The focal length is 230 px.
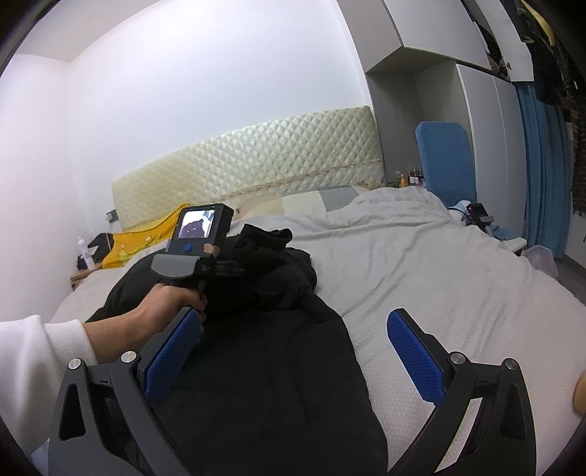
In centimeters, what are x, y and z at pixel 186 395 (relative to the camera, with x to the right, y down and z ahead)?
(-12.2, 17.7, 19.9)

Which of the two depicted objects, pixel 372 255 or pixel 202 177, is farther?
pixel 202 177

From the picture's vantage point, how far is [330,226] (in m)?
0.711

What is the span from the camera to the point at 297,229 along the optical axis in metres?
0.724

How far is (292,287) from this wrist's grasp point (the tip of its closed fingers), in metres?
0.247

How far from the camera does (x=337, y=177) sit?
1.174m

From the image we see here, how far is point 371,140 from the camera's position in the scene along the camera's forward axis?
111.9cm

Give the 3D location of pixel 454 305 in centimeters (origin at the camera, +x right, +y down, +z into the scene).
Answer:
(27.1, 10.1, 29.1)

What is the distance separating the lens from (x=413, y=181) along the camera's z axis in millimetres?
1190

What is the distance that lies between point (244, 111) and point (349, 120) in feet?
1.935

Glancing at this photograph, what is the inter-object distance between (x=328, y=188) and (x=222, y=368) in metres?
0.914

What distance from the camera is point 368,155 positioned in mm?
1143

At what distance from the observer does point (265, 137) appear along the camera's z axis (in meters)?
1.097

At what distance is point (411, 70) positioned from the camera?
2.859 ft

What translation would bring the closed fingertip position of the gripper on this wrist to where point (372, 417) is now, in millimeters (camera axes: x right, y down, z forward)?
(79, 134, 32)

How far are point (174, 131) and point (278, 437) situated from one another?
1455mm

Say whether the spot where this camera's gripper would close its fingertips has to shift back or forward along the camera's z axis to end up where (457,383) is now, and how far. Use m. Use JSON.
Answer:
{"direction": "back", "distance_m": 0.080}

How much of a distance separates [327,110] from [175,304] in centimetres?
121.0

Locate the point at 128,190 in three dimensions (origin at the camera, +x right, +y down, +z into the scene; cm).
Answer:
(-102.6, -33.7, 112.3)

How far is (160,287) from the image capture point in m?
0.228

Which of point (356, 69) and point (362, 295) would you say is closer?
point (362, 295)

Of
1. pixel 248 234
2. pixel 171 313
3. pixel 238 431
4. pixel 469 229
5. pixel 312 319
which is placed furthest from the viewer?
pixel 469 229

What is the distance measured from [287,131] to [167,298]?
3.600 ft

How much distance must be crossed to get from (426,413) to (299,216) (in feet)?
2.230

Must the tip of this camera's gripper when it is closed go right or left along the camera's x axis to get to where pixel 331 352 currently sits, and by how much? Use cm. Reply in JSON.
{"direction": "right", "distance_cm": 5.0}

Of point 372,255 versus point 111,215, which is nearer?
point 372,255

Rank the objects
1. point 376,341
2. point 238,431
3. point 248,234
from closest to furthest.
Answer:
point 238,431 < point 376,341 < point 248,234
